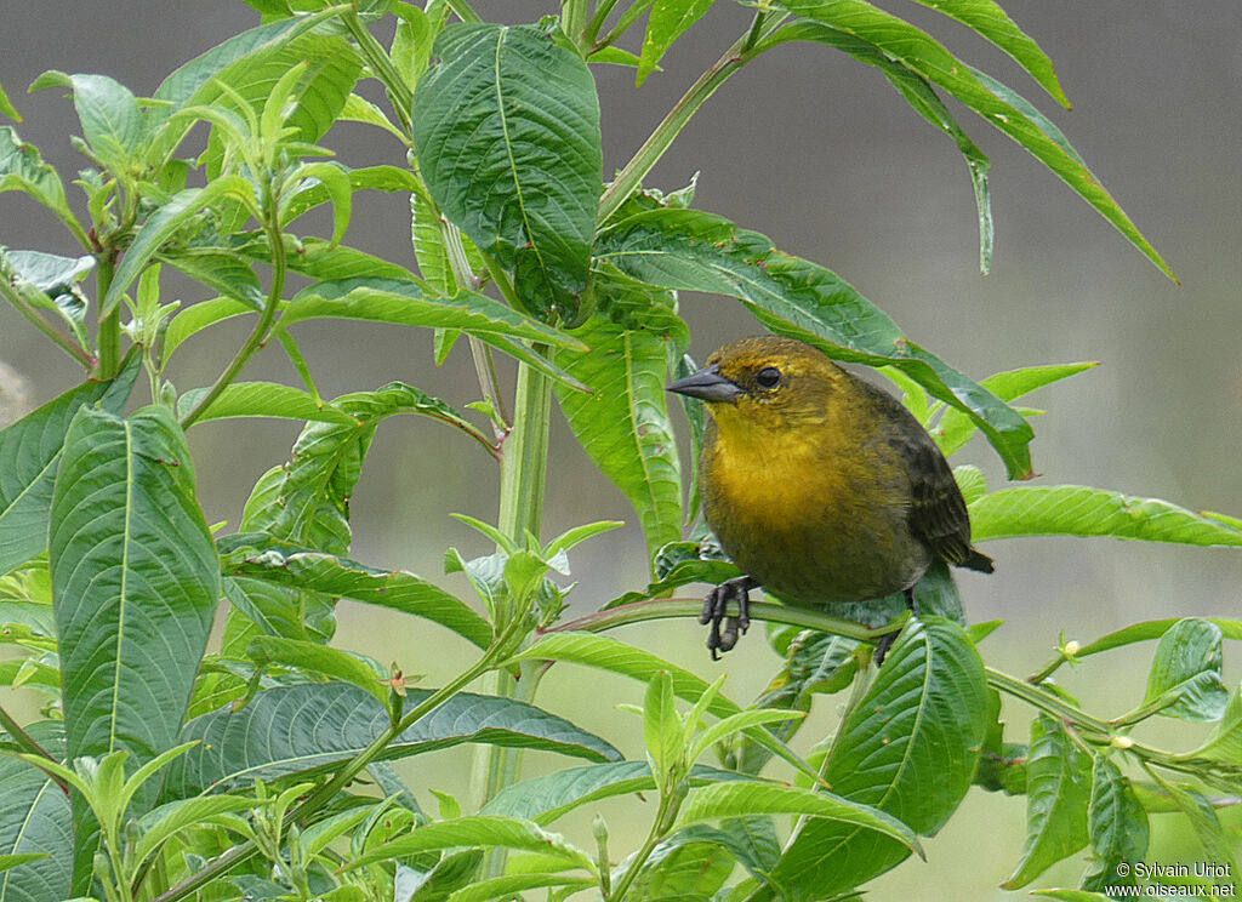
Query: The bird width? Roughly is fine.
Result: 72 millimetres.
